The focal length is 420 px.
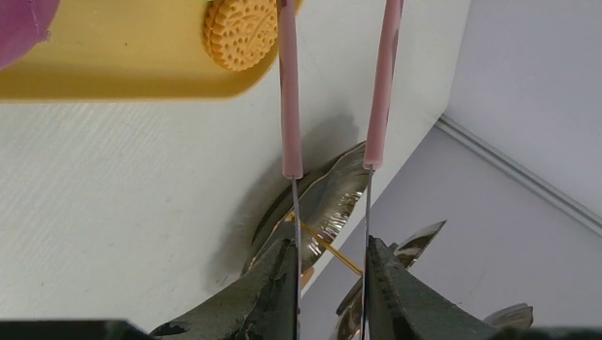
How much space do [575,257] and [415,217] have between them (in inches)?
13.50

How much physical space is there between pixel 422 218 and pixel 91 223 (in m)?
0.770

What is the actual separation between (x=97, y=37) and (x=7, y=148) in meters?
0.056

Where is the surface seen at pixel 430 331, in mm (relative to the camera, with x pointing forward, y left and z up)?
(65, -21, -26)

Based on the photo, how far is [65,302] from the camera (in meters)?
0.260

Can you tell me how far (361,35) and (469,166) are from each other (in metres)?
0.644

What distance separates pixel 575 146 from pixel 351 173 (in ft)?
1.453

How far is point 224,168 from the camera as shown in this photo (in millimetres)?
319

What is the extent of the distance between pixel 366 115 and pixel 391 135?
0.158 metres

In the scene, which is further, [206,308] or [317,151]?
[317,151]

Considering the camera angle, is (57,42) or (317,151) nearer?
(57,42)

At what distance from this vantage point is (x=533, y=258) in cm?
84.2

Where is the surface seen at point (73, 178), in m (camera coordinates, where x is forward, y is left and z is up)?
(0.208, 0.107, -0.004)

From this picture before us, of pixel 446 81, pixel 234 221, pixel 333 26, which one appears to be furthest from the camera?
pixel 446 81

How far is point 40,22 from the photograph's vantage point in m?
0.121

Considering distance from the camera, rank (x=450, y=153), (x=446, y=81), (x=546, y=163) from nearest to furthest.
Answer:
(x=446, y=81), (x=546, y=163), (x=450, y=153)

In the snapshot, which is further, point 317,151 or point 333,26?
point 317,151

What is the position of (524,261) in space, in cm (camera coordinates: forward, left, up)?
(84.3, -47.3, -19.3)

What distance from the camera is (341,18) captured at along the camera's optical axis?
32.1cm

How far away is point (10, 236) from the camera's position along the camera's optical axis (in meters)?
0.199

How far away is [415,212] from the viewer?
90.8 centimetres

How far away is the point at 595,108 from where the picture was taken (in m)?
0.569

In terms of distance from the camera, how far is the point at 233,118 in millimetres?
290
